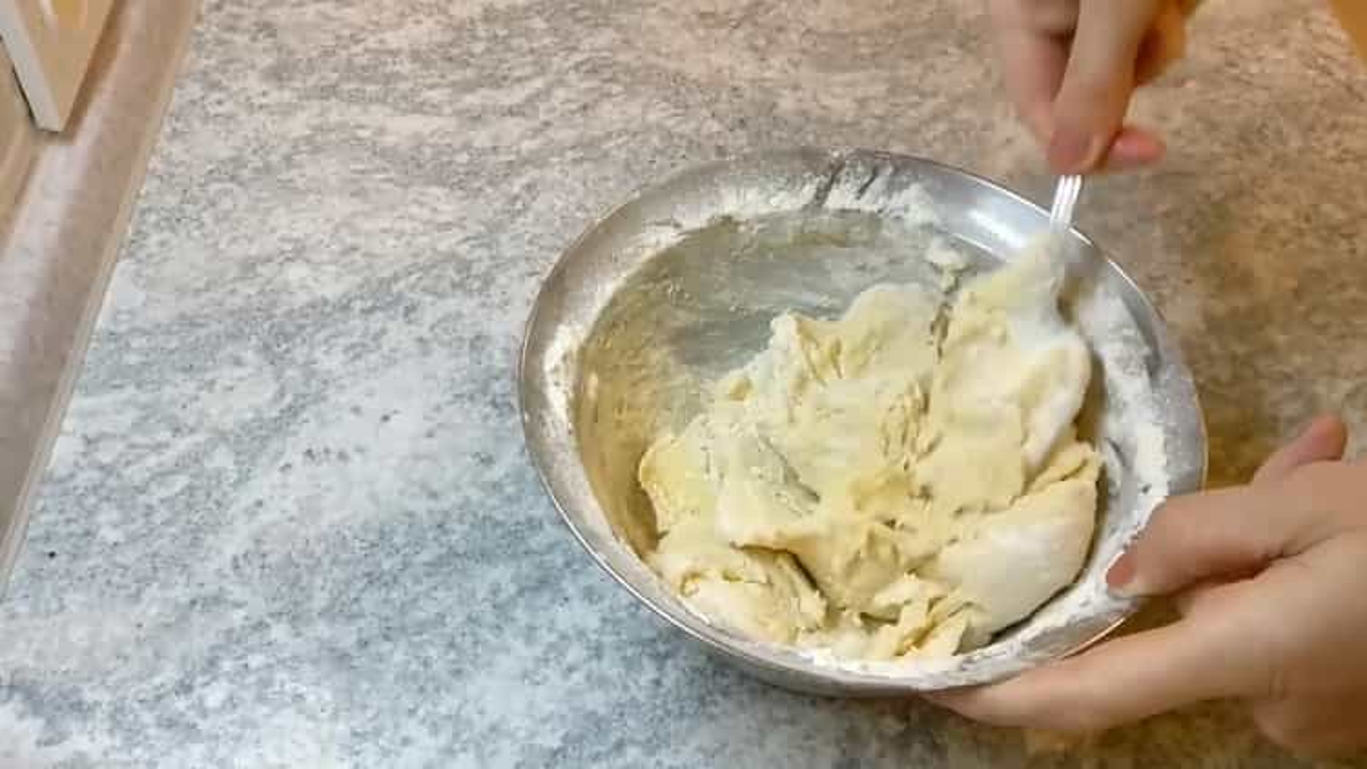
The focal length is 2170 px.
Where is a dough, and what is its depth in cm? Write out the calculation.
Position in the image: (886, 472)
Opposite edges: (660, 574), (1087, 381)
Size in pixels = sqrt((1087 - 660)^2 + (574 - 381)^2) = 469 px
Real size ≈ 14.6 cm
Distance from the camera = focal length * real size / size in pixels = 2170 * 14.6 / 469 = 67.6 cm
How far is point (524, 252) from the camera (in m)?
0.77
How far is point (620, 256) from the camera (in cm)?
68.7
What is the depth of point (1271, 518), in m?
0.56
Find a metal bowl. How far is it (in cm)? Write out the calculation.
Position in the image: (821, 259)
Opposite edges: (536, 308), (1203, 445)
Size in pixels = sqrt((1203 - 536)^2 + (445 - 308)^2) = 681 px
Real size ≈ 21.8 cm
Distance from the camera = focal length * real size / size in pixels = 2170 * 21.8 / 681 = 69.5 cm
